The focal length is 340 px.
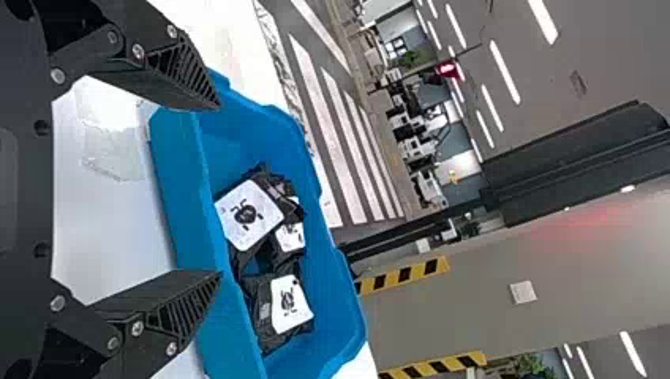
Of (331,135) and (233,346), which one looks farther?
(331,135)

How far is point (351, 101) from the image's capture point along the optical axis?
579.0 centimetres

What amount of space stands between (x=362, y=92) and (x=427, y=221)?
580.1cm

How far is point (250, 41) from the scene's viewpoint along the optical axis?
0.656 metres

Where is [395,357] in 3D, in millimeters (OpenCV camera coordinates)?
(384, 1176, 2363)

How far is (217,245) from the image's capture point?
26.7 centimetres

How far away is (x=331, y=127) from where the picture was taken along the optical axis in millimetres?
3944

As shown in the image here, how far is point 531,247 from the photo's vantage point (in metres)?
2.131

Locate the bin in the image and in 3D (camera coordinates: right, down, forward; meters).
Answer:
(179, 182), at (-0.137, -0.005, 0.290)

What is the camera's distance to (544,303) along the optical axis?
6.860 feet

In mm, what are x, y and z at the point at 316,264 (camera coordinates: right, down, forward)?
(-32, 104, 464)

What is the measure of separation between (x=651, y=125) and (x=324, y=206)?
6.870 ft

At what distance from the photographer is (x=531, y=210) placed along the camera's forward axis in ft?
5.192

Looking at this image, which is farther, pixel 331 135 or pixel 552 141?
pixel 331 135

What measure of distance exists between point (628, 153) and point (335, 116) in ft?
10.841

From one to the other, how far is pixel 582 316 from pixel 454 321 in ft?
2.410

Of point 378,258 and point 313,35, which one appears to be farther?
point 313,35

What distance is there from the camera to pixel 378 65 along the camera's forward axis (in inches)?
308.75
